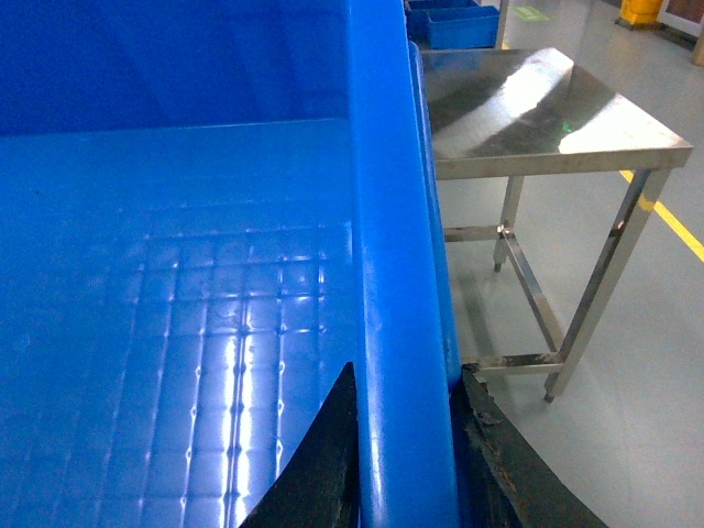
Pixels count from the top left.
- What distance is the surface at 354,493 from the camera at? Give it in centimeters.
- Somewhere near 7.1 cm.
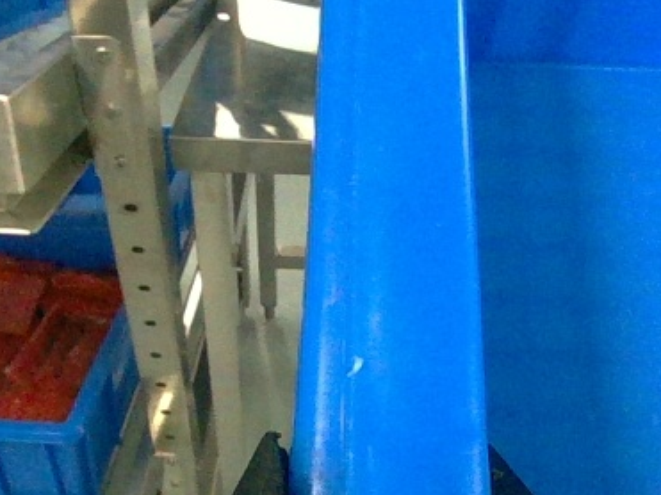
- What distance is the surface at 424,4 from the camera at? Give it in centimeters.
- Somewhere near 10.1 cm.
